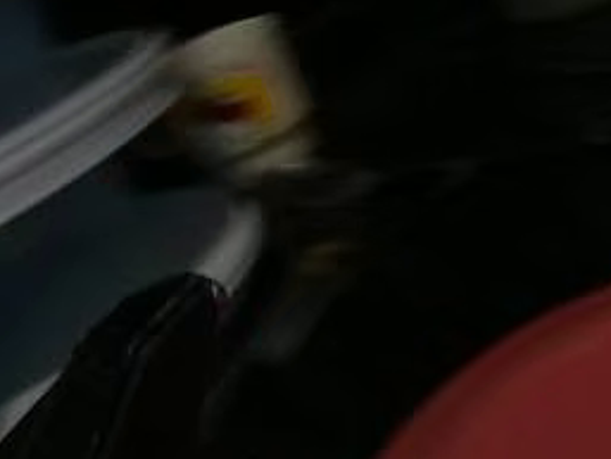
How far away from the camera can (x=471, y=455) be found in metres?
0.27

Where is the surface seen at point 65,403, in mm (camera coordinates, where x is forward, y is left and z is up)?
(85, 19, -14)

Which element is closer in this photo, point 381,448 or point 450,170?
point 381,448

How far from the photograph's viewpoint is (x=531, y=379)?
0.939 ft

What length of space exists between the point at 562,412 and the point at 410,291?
135mm

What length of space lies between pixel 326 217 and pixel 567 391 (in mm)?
237

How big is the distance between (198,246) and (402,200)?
0.339ft

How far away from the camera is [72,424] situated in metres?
0.08

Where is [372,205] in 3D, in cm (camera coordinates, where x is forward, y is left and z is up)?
(49.1, -3.4, 1.3)

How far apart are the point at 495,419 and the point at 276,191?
0.29 metres

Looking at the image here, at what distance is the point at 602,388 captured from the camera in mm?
273

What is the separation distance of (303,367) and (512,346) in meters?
0.11

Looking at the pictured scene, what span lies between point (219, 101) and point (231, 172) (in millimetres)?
45

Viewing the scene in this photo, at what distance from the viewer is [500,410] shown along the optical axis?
0.28m

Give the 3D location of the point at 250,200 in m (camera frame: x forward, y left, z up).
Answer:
(0.543, 0.029, 0.017)

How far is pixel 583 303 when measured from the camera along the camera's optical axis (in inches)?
12.19

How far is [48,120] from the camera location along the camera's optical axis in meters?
0.40

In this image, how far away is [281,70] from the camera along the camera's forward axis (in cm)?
58.7

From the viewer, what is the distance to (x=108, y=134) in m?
0.41
